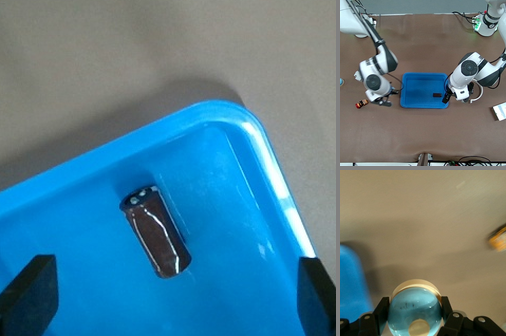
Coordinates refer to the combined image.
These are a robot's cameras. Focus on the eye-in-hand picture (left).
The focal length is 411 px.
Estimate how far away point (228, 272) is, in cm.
32.4
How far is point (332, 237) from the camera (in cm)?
32.7
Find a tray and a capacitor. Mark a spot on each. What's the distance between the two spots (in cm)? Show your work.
Tray: at (73, 167), depth ≈ 26.0 cm
Capacitor: at (157, 231), depth ≈ 27.9 cm
Difference across the image ≈ 6.8 cm
Depth difference = 27.9 − 26.0 = 1.9 cm
Distance = √(difference across the image² + depth difference²) = √(6.8² + 1.9²) = 7.1 cm
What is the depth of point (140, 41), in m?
0.275
